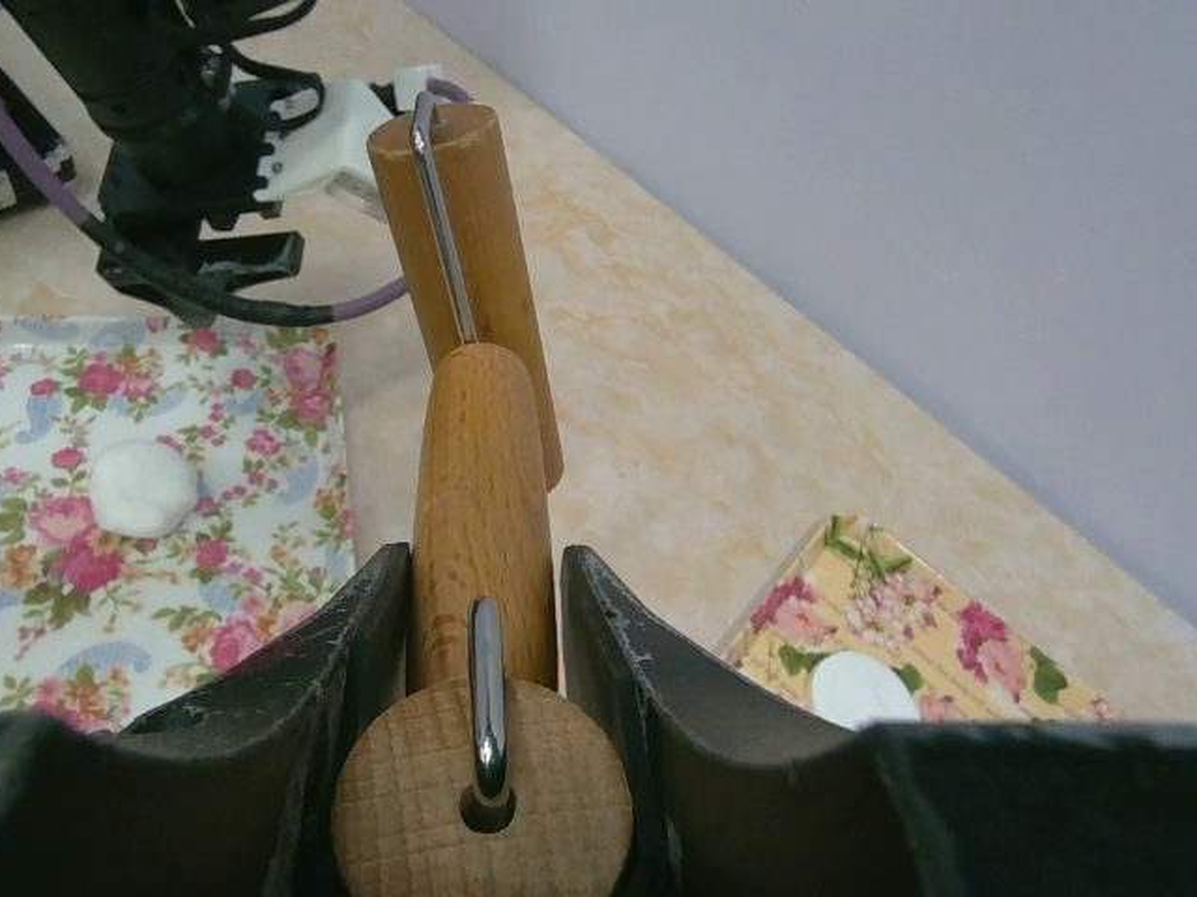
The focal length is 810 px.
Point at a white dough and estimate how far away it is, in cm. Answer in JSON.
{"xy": [144, 475], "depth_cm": 41.5}
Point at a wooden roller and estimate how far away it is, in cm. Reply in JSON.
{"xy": [468, 148], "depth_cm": 17.1}
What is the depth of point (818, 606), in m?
0.48
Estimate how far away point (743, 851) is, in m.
0.03
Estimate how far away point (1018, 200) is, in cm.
50.3
